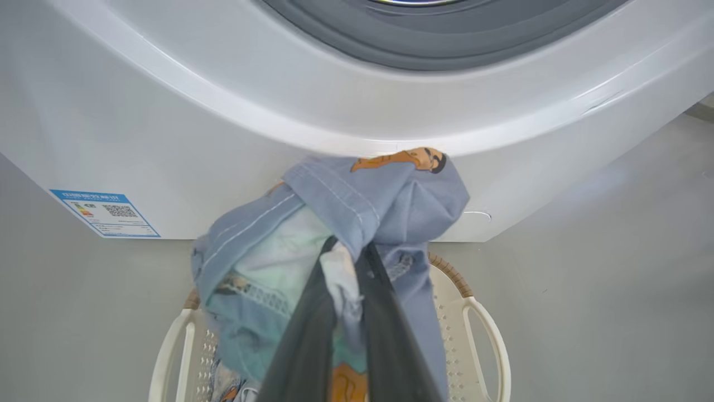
Operator: Is the separation between point <142, 274> and the camera under 100 mm?
Robot: no
Operator: What's the depth of the washing machine at <223, 111> in this frame? Answer in mm.
Robot: 195
Operator: Using depth, how far is point <575, 117> from the washing machine at <223, 111>? Answer in mm.
Robot: 285
